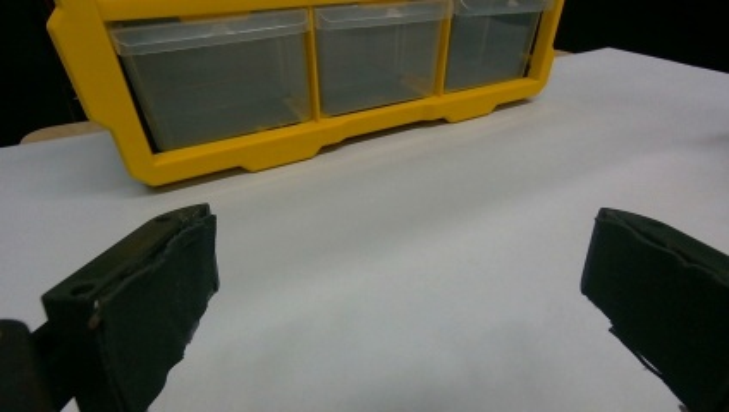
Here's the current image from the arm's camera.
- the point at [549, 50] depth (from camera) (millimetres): 372
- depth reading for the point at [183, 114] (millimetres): 250
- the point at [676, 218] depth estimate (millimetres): 236
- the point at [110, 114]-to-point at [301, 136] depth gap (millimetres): 67
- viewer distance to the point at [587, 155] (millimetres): 306
